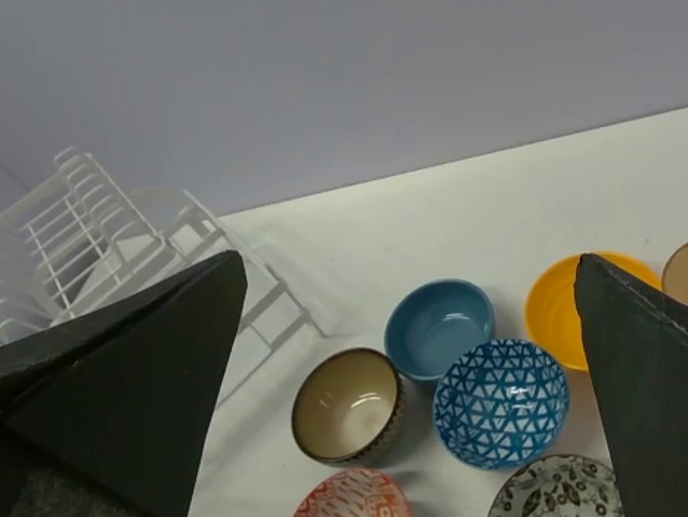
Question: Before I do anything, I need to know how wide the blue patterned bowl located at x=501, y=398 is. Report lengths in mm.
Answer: About 116 mm

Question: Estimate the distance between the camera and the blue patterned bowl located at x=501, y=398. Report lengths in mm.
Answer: About 535 mm

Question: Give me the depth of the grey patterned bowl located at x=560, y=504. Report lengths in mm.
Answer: About 450 mm

